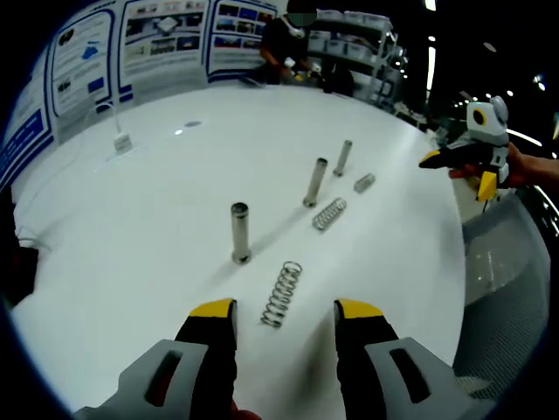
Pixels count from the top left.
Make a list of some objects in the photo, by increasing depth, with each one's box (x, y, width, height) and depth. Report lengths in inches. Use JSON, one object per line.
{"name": "metal coil spring", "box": [261, 261, 41, 67], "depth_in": 5.0}
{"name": "metal pin", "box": [231, 202, 20, 62], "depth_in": 5.6}
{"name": "metal pin", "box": [303, 158, 25, 49], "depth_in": 7.1}
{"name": "metal coil spring", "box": [312, 198, 35, 33], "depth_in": 7.6}
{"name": "metal pin", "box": [334, 140, 19, 37], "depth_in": 9.3}

